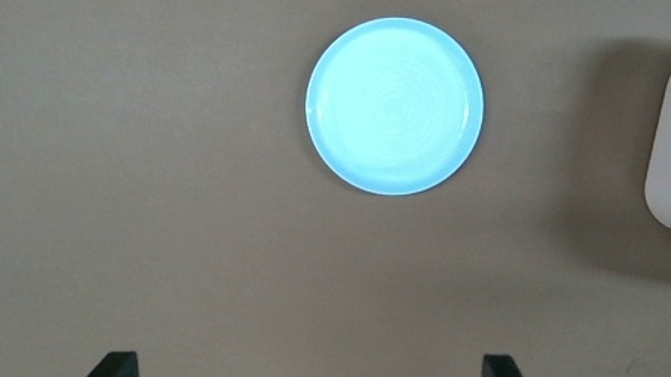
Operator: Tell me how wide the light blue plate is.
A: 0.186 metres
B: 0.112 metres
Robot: A
